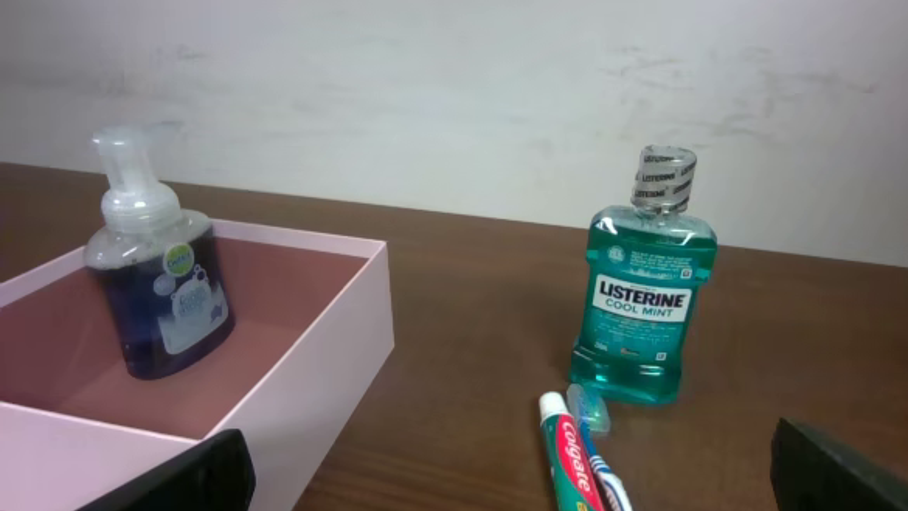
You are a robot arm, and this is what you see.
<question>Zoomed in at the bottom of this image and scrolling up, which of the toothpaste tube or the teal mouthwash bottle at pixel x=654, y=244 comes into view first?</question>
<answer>The toothpaste tube.</answer>
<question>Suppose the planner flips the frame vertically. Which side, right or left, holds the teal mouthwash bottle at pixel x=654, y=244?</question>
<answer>Right.</answer>
